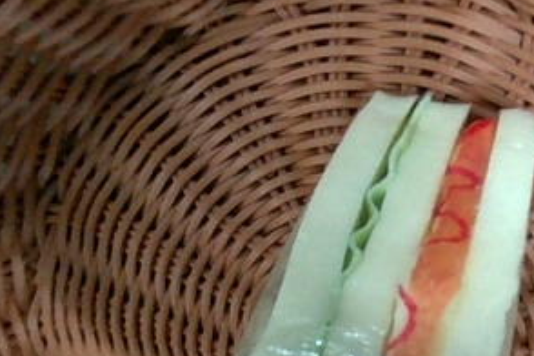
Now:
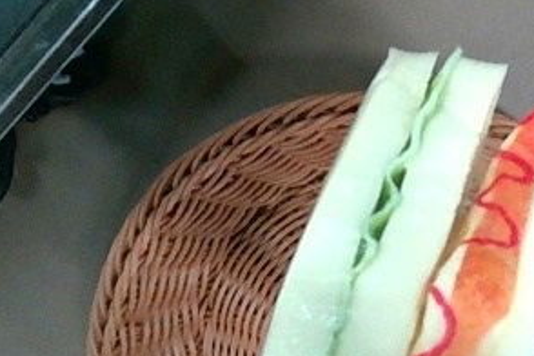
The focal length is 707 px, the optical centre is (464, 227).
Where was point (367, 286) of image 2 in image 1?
moved
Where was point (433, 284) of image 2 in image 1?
moved
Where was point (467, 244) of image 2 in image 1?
moved
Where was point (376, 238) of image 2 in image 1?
moved
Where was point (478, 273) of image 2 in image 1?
moved
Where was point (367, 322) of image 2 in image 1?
moved
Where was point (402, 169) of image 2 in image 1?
moved
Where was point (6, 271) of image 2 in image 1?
out of view
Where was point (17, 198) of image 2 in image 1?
out of view
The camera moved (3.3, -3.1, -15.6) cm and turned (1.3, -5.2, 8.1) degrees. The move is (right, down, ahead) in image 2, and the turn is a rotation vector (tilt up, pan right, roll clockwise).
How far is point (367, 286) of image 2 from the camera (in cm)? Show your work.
Same point in image 1: it moved, so can't triangulate
Depth by eye ≈ 11.5 cm
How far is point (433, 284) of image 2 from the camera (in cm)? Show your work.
Same point in image 1: it moved, so can't triangulate
Depth by eye ≈ 11.5 cm
